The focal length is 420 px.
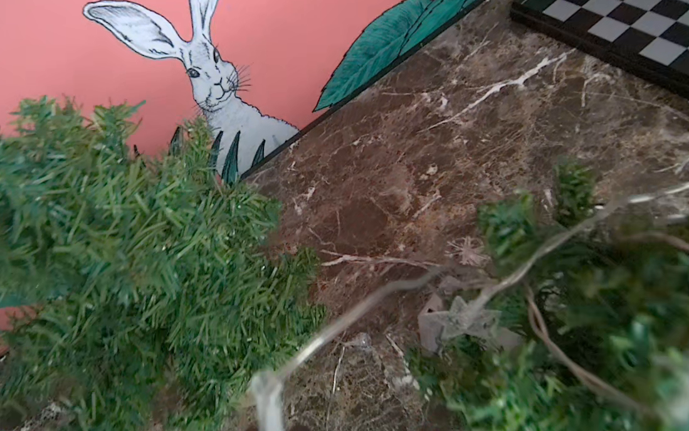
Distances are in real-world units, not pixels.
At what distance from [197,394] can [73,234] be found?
14.7cm

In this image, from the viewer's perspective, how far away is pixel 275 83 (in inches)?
22.90

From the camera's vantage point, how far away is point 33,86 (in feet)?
1.258

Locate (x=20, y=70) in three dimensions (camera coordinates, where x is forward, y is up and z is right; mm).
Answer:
(368, 134, -320)

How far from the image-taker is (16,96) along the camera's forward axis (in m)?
0.378

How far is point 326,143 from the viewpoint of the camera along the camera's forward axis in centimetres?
61.6

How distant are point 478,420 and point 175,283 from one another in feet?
0.543

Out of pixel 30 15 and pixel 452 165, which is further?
pixel 452 165

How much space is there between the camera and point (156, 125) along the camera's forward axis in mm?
499

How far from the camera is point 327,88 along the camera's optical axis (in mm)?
651

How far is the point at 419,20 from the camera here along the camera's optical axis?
0.688 metres

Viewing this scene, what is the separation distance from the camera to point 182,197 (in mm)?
220

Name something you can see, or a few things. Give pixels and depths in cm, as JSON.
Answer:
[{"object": "checkerboard", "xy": [661, 20], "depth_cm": 58.0}]

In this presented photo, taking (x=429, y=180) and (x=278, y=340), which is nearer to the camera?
(x=278, y=340)

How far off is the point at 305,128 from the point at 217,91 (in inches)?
6.81

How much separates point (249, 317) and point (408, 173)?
328mm

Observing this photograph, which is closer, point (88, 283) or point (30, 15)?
point (88, 283)

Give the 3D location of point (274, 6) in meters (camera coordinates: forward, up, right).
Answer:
(0.514, 0.243, -0.090)
